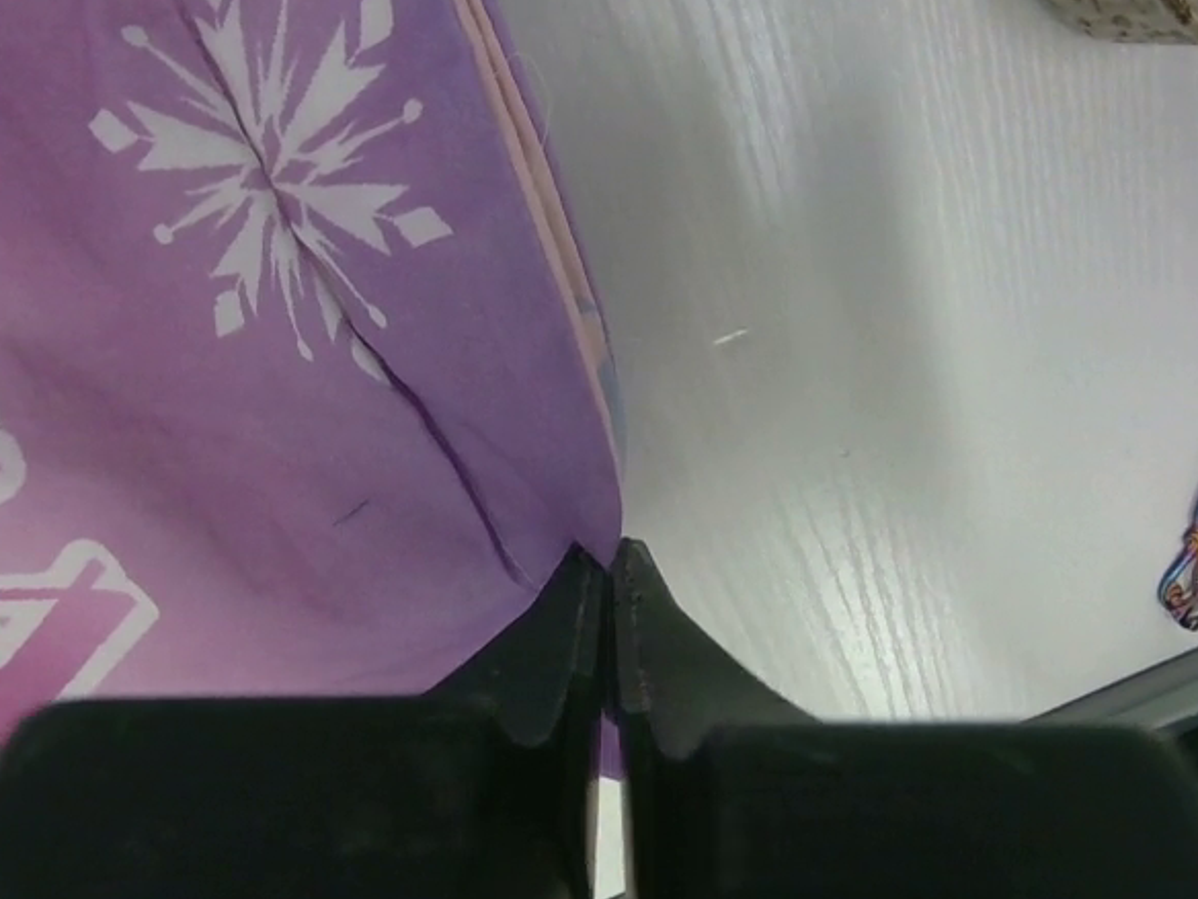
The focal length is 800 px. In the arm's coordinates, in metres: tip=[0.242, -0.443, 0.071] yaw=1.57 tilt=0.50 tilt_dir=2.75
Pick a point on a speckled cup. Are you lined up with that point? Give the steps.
Speckled cup: pixel (1114, 1)
Where the gripper would land: (570, 456)
Gap right in the image ~ 0.110 m
Gap up in the image ~ 0.095 m
Image right, in the arm's axes = (cos(yaw), sin(yaw)) = (cos(1.57), sin(1.57)) = (0.001, 1.000)
Image up, in the arm's axes = (-sin(yaw), cos(yaw)) = (-1.000, 0.001)
Move = gap right * image right + gap up * image up = 0.110 * (0.001, 1.000) + 0.095 * (-1.000, 0.001) = (-0.095, 0.110) m
Target = tip + move = (0.242, -0.443) + (-0.095, 0.110) = (0.147, -0.333) m
Length of the move = sqrt((-0.095)**2 + 0.110**2) = 0.145 m
Lined up (within 0.02 m)? 0.145 >= 0.02, so no
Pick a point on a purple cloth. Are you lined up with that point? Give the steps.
Purple cloth: pixel (275, 403)
Where the gripper would land: (570, 456)
Gap right in the image ~ -0.063 m
Gap up in the image ~ 0.022 m
Image right, in the arm's axes = (cos(yaw), sin(yaw)) = (cos(1.57), sin(1.57)) = (0.001, 1.000)
Image up, in the arm's axes = (-sin(yaw), cos(yaw)) = (-1.000, 0.001)
Move = gap right * image right + gap up * image up = -0.063 * (0.001, 1.000) + 0.022 * (-1.000, 0.001) = (-0.022, -0.063) m
Target = tip + move = (0.242, -0.443) + (-0.022, -0.063) = (0.220, -0.506) m
Length of the move = sqrt((-0.022)**2 + (-0.063)**2) = 0.067 m
Lined up (within 0.02 m)? 0.067 >= 0.02, so no
